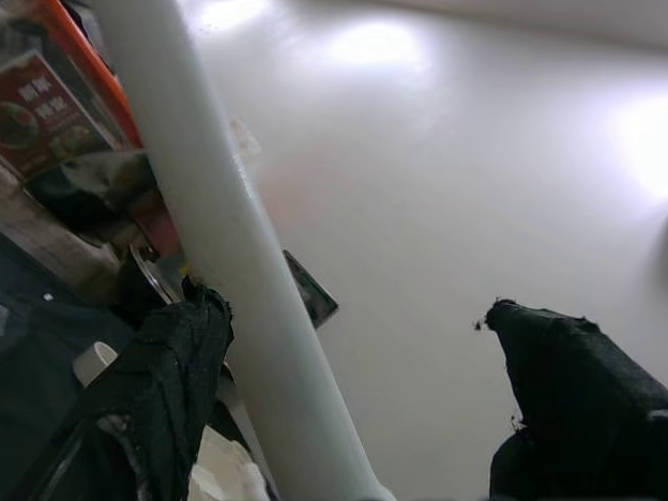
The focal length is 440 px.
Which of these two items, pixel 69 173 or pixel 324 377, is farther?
pixel 69 173

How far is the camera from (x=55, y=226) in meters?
0.922

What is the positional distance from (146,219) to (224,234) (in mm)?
1111

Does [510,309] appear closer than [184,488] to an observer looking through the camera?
No

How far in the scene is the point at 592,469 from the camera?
71 millimetres

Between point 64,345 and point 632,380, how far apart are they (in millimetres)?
611

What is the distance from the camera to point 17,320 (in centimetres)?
47.8

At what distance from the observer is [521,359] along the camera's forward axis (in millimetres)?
94

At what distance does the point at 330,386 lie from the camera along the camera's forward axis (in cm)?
11.8

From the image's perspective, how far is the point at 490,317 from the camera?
11.0 centimetres

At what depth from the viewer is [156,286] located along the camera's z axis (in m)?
0.844

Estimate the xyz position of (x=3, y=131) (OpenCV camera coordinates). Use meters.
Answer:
(-0.622, -0.225, 0.818)

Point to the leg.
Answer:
[225, 260]

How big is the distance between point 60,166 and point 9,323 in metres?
0.539

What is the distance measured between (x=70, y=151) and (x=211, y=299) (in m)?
0.967

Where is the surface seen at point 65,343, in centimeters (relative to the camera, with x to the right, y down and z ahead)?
(-33.5, 11.6, 54.1)

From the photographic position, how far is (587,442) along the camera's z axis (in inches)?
2.85

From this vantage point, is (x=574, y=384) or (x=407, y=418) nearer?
(x=574, y=384)
